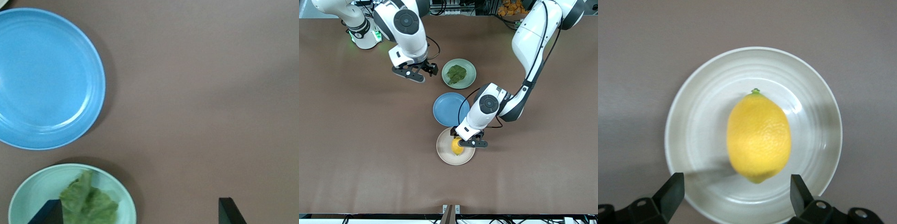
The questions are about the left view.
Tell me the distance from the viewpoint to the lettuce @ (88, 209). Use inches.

Roughly 17.4 inches.

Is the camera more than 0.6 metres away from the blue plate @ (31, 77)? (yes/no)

No

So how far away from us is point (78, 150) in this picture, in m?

0.425 metres.

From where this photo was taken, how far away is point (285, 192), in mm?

It's 465 millimetres away.

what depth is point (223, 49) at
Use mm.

Close to 394 millimetres.

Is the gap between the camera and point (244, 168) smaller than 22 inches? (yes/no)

Yes

